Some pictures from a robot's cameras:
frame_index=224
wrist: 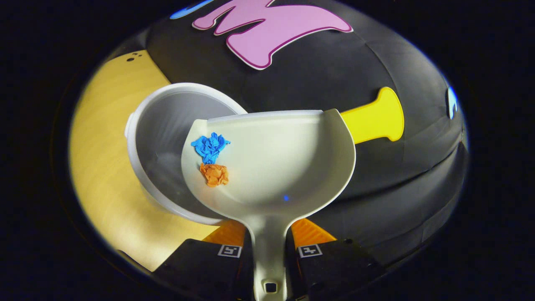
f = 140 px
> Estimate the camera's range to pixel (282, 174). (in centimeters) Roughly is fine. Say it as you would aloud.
sixteen centimetres
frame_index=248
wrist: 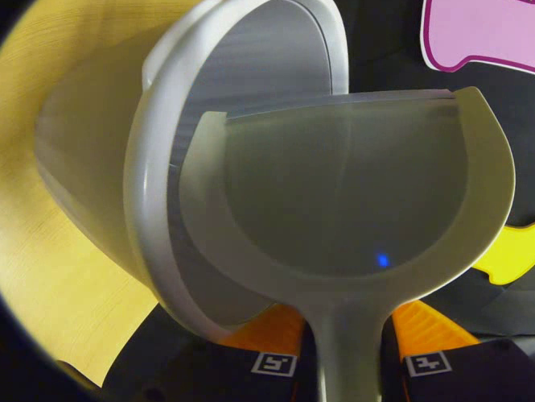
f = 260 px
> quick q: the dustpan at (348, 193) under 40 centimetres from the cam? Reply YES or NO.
YES
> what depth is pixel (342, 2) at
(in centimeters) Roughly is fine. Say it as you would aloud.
twenty-three centimetres
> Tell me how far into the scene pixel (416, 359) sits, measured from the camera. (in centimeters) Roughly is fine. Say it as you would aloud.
six centimetres
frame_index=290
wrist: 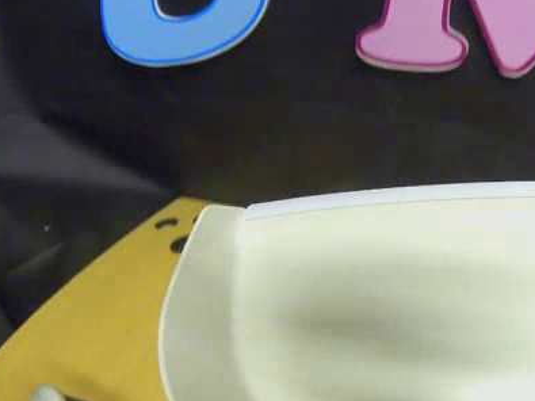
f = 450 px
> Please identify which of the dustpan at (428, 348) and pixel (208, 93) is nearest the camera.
the dustpan at (428, 348)
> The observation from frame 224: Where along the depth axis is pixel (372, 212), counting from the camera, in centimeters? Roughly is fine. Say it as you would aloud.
thirty-eight centimetres
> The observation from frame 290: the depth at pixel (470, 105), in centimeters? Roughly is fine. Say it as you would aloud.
thirty-three centimetres
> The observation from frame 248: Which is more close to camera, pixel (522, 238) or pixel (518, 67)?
pixel (518, 67)
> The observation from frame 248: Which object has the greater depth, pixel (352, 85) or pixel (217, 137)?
pixel (352, 85)
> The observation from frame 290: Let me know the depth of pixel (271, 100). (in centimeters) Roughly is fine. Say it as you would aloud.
forty-five centimetres
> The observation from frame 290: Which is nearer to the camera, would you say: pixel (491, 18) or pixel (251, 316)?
pixel (251, 316)
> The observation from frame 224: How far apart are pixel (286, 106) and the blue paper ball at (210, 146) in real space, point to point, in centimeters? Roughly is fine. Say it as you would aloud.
twenty centimetres
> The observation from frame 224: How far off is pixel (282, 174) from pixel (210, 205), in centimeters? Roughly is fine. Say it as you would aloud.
nine centimetres
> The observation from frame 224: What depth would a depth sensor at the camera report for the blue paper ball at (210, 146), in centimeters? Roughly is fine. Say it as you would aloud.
eighteen centimetres
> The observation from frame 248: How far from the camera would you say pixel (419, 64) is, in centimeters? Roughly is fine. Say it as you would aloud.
twenty-two centimetres
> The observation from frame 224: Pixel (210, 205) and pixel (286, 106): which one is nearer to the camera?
pixel (210, 205)
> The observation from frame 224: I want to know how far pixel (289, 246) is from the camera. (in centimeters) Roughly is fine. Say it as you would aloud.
seven centimetres
